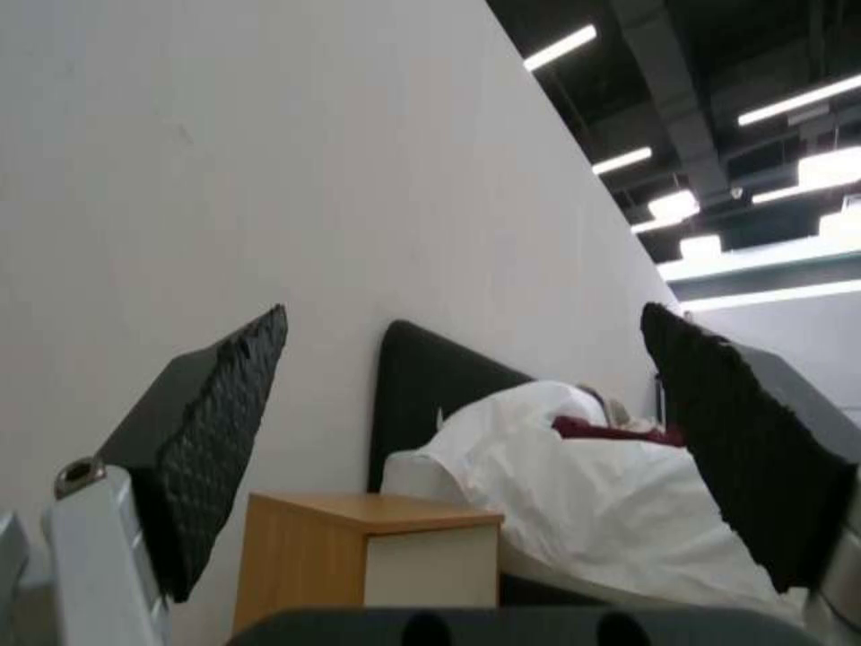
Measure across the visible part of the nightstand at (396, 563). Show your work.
True span ≈ 47.9 cm
Edge pixels: (241, 562), (496, 564)
Span in the image = √((496 - 241)² + (564 - 562)²) = 255 px
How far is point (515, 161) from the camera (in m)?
2.070
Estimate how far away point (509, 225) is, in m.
1.984
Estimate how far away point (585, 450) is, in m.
0.951
